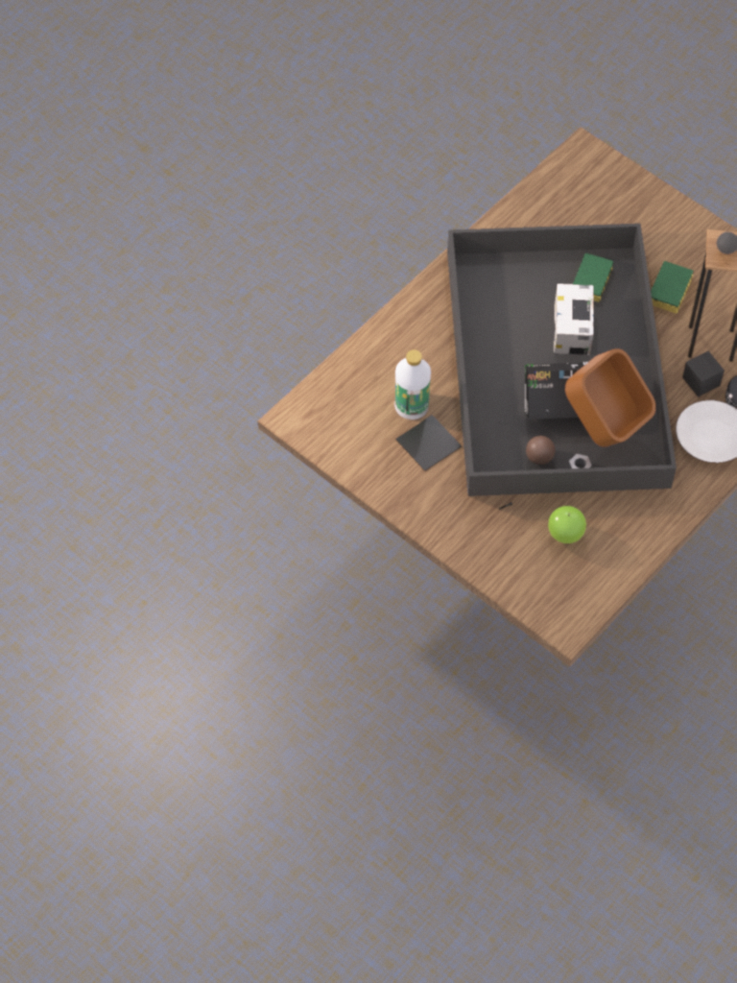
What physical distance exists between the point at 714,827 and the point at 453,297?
1247mm

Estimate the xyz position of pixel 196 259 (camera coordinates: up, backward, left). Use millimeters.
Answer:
(575, -5209, 427)

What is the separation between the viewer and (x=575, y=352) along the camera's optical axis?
14.009 ft

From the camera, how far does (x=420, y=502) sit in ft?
13.433

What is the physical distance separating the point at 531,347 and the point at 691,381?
33.2 cm

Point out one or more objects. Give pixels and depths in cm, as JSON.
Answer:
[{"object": "sponge", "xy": [594, 274], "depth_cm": 435.0}, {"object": "ball", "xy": [726, 243], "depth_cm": 399.3}]

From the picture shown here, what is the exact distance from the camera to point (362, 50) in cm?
557.3

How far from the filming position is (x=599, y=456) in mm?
4148

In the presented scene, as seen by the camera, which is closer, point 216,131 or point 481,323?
point 481,323

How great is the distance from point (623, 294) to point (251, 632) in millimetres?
1114

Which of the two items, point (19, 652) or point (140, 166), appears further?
point (140, 166)

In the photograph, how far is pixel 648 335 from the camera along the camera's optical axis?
427.0 cm

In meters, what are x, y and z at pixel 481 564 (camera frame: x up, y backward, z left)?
(-0.141, -4.023, -0.216)

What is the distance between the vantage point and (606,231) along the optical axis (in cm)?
436.7

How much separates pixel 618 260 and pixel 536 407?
1.492ft

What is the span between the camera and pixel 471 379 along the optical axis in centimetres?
424.2

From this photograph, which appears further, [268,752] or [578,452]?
[268,752]

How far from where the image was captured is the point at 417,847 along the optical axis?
4.410 meters
